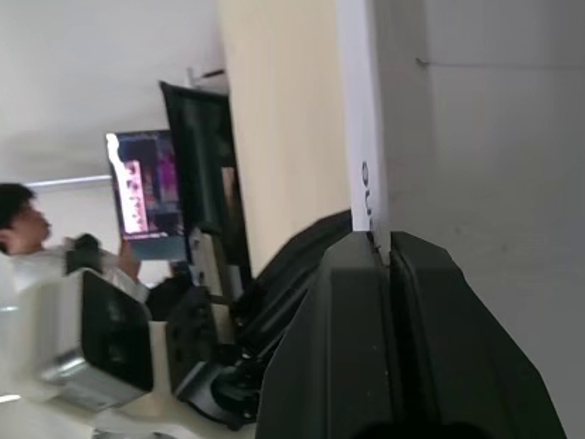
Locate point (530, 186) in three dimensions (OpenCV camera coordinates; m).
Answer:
(0.053, -0.007, 0.121)

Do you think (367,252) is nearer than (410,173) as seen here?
Yes

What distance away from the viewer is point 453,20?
0.393ft

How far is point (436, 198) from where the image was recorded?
0.120 m

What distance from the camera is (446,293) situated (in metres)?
0.072

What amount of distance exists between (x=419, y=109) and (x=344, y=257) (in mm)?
50

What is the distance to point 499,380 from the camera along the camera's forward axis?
0.204 ft

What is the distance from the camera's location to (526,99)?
0.400ft

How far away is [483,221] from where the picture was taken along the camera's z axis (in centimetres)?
12.0

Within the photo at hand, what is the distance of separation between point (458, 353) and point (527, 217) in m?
0.068

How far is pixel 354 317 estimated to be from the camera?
70 millimetres

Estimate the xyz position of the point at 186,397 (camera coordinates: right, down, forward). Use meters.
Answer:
(-0.040, 0.067, 0.217)

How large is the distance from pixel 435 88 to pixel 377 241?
0.046 m

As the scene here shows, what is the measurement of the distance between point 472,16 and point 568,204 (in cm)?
4.8

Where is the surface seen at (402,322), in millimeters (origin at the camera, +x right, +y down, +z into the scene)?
(14, 13, 71)

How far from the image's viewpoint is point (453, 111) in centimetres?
11.9

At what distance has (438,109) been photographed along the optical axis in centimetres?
11.9

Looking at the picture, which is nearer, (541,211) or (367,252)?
(367,252)

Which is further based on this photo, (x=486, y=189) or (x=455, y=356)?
(x=486, y=189)
